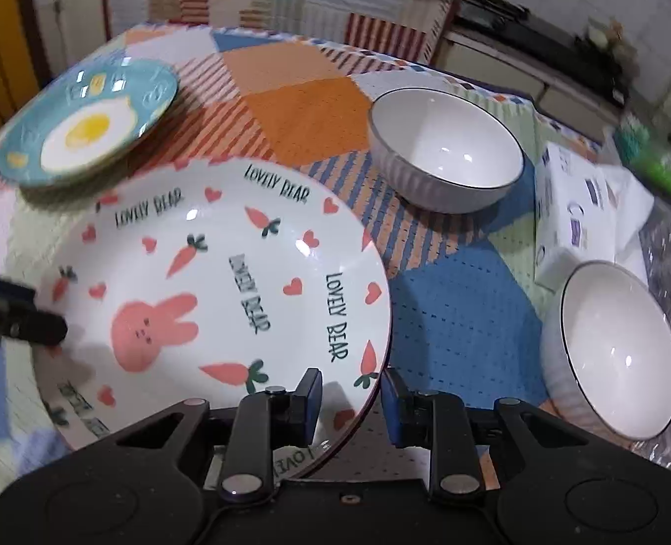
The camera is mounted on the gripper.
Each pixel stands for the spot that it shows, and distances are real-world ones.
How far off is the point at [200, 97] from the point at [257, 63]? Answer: Roughly 9.9 cm.
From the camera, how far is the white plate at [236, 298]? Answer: That's 22.1 cm.
